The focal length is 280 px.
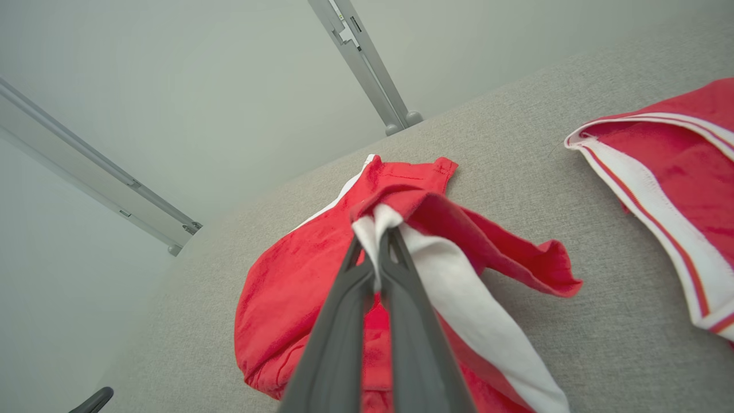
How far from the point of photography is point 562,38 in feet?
1.898

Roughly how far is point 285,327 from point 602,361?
0.218 m

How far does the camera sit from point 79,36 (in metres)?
0.703

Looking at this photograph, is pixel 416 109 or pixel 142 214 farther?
pixel 142 214

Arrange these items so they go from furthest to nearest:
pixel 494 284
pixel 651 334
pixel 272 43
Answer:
pixel 272 43 → pixel 494 284 → pixel 651 334

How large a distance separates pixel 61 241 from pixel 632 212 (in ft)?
4.351

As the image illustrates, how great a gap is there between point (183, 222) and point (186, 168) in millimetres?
318

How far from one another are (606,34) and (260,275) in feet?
2.587

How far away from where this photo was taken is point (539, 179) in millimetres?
241

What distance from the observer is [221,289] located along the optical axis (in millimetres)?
406

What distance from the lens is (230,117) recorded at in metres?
0.833

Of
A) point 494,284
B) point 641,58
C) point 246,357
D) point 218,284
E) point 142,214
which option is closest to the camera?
point 494,284

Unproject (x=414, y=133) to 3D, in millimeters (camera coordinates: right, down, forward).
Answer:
(74, -109, 421)

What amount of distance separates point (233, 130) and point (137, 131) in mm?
346

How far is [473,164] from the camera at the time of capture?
296 mm

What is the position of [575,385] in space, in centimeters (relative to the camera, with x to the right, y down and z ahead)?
(11.7, 9.9, 15.1)

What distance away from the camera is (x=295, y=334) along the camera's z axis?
0.771 ft

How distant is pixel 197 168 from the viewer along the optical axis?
1005 mm

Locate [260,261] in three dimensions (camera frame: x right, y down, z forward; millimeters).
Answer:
(-112, 60, 307)

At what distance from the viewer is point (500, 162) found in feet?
0.910

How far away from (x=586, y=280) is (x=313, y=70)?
702mm

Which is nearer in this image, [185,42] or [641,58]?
[641,58]

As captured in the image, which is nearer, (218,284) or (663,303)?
(663,303)
